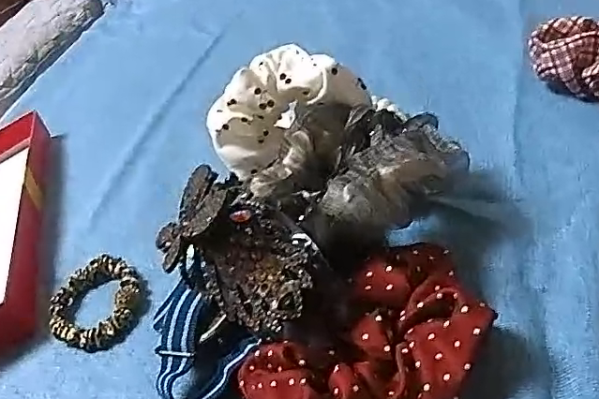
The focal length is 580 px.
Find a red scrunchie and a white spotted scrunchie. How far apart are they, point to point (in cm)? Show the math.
Red scrunchie: pixel (403, 363), depth ~ 19.2 cm
White spotted scrunchie: pixel (251, 113), depth ~ 27.9 cm
Difference across the image ~ 12.9 cm
Depth difference = 27.9 - 19.2 = 8.7 cm
Total distance = sqrt(difference across the image**2 + depth difference**2) = sqrt(12.9**2 + 8.7**2) = 15.6 cm
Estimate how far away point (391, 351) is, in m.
0.197
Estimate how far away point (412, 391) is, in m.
0.187
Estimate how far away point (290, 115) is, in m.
0.275
